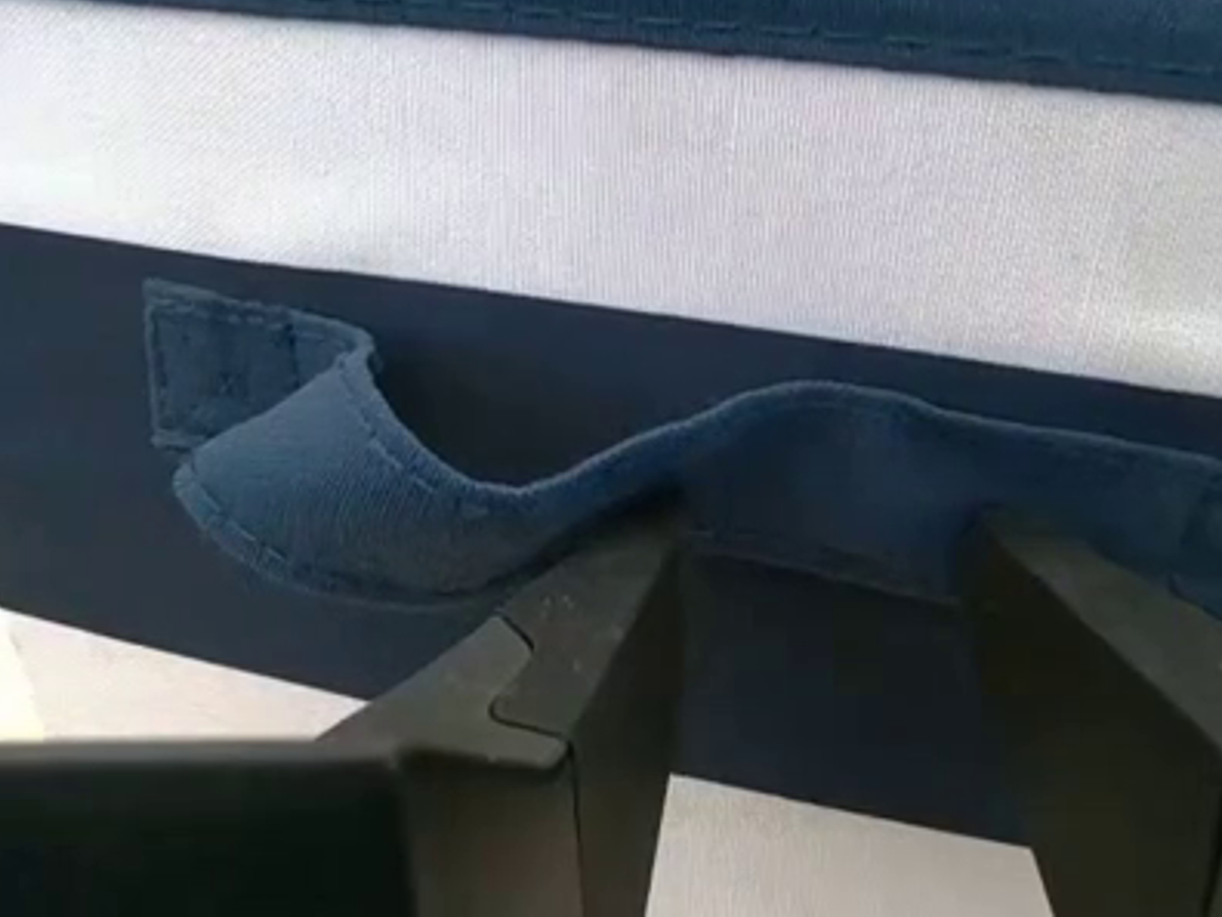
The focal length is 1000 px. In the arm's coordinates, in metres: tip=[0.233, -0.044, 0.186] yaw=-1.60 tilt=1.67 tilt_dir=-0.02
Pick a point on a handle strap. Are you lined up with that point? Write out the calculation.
Handle strap: pixel (828, 461)
Going straight down, the gripper lands at: (832, 533)
Offset right in the image ≈ -0.002 m
Offset up in the image ≈ -0.004 m
Image right, in the arm's axes = (cos(yaw), sin(yaw)) = (cos(-1.60), sin(-1.60)) = (-0.029, -1.000)
Image up, in the arm's axes = (-sin(yaw), cos(yaw)) = (1.000, -0.029)
Move = offset right × image right + offset up × image up = -0.002 × (-0.029, -1.000) + (-0.004) × (1.000, -0.029) = (-0.004, 0.002) m
New position = tip + move = (0.233, -0.044) + (-0.004, 0.002) = (0.229, -0.042) m
Distance to move = √((-0.004)² + 0.002²) = 0.004 m
Lined up (within 0.02 m)? 0.004 < 0.02, so yes
